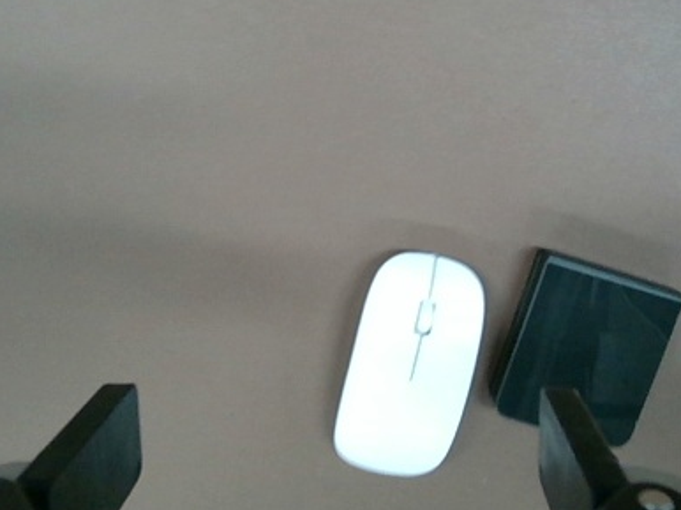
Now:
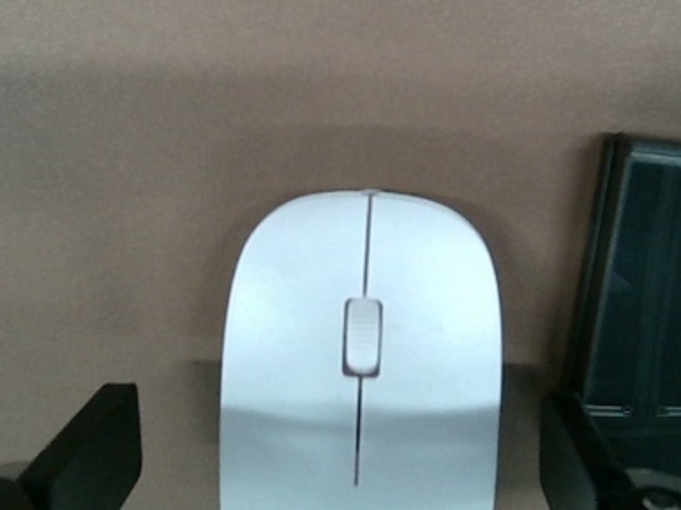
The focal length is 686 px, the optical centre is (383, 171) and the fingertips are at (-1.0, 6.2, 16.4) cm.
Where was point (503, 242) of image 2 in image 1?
[487, 287]
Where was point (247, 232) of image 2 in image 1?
[373, 262]
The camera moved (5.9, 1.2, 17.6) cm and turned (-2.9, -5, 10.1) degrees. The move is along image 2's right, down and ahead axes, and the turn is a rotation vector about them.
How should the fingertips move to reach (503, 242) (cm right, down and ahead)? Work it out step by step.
In image 1: (487, 287)
Lens distortion: small
Corrected for the turn = (487, 287) rotated by (2.9, 5, -10.1) degrees = (564, 228)
Disparity in x = 564 − 503 = 61 px
Pixels from centre = 564 − 383 = 181 px
Depth = (focal length × move right − pixels from centre × move ahead) ÷ disparity = (686 × 5.9 − 181 × 17.6) ÷ 61 = (4047.4 − 3185.6) ÷ 61 = 861.8 ÷ 61 = 14.1 cm
Right of the camera = (x − centre x) × depth ÷ focal length = (503 − 383) × 14.1 ÷ 686 = 2.5 cm
Down from the camera = (y − centre y) × depth ÷ focal length = (242 − 171) × 14.1 ÷ 686 = 1.5 cm
From the fingertips = (right, down, depth) − fingertips = (2.5, 1.5, 14.1) − (-1.0, 6.2, 16.4) = (3.5, -4.7, -2.3) cm
Would closing now pinch that exact spot? no
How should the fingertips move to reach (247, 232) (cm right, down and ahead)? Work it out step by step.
In image 1: (373, 262)
Lens distortion: small
Corrected for the turn = (373, 262) rotated by (2.9, 5, -10.1) degrees = (446, 222)
Disparity in x = 446 − 247 = 199 px
Pixels from centre = 446 − 383 = 63 px
Depth = (focal length × move right − pixels from centre × move ahead) ÷ disparity = (686 × 5.9 − 63 × 17.6) ÷ 199 = (4047.4 − 1108.8) ÷ 199 = 2938.6 ÷ 199 = 14.8 cm
Right of the camera = (x − centre x) × depth ÷ focal length = (247 − 383) × 14.8 ÷ 686 = -2.9 cm
Down from the camera = (y − centre y) × depth ÷ focal length = (232 − 171) × 14.8 ÷ 686 = 1.3 cm
From the fingertips = (right, down, depth) − fingertips = (-2.9, 1.3, 14.8) − (-1.0, 6.2, 16.4) = (-1.9, -4.9, -1.6) cm
Would closing now pinch that exact spot? no
